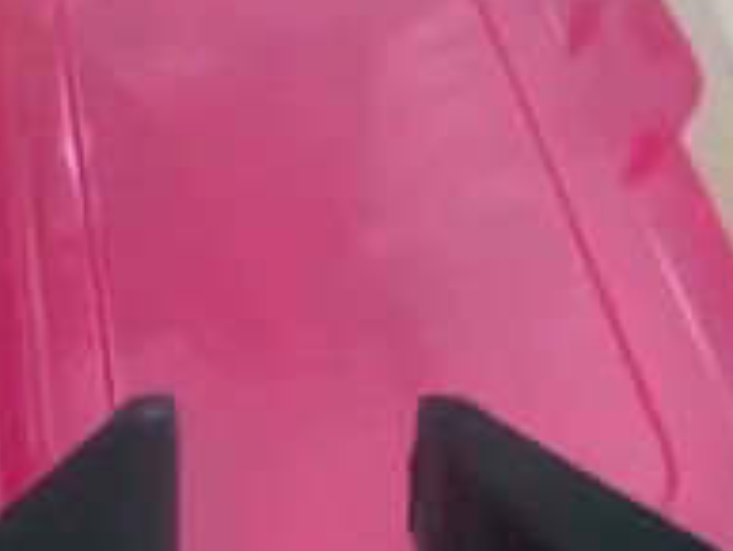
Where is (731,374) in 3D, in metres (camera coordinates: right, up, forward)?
(0.057, -0.016, 0.208)

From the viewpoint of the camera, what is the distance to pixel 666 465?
20.7 cm

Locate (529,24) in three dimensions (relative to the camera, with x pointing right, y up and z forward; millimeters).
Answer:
(33, 53, 267)

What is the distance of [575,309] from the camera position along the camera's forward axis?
234mm

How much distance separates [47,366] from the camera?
264mm

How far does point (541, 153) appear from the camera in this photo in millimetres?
253

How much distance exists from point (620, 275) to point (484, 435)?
5.43 inches

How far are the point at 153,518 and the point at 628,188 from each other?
6.40 inches

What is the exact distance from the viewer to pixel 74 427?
0.255m

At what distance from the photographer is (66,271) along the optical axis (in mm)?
278

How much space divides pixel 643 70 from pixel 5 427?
145 mm

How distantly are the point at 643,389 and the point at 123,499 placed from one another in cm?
14.9

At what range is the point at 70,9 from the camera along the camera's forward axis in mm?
303

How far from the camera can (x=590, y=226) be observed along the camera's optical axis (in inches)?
9.39

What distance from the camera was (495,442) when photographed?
96 millimetres

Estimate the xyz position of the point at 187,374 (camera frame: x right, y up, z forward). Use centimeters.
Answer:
(-4.0, -2.2, 26.7)
